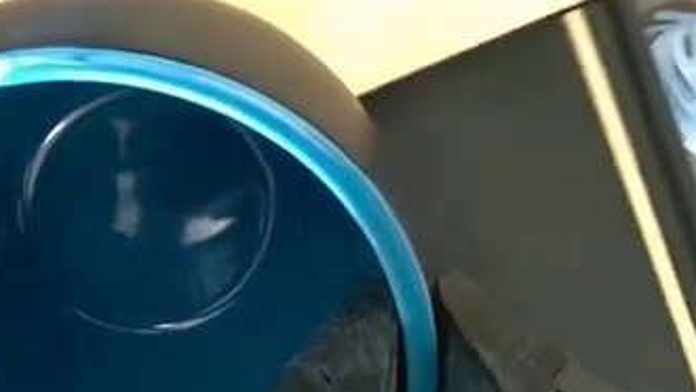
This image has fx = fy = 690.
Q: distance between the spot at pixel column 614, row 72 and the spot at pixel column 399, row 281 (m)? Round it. 0.19 m
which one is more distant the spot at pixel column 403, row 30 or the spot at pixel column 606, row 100 the spot at pixel column 606, row 100
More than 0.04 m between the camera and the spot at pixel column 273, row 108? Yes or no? yes
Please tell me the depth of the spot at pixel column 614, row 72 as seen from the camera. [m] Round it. 0.25 m
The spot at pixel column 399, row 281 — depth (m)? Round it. 0.08 m
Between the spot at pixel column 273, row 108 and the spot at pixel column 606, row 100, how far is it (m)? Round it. 0.20 m
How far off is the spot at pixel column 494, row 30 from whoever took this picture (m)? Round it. 0.20 m
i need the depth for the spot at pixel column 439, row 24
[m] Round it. 0.20 m
